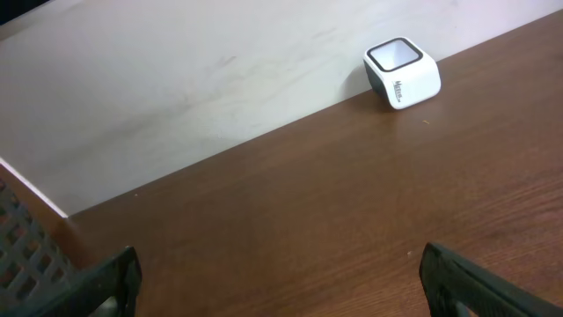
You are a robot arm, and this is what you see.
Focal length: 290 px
- the grey basket seen at (36, 267) ahead of fingertips along the gripper's pointing direction: 157 millimeters
- claw alignment to the grey basket seen at (36, 267): left: 272 millimeters, down: 173 millimeters
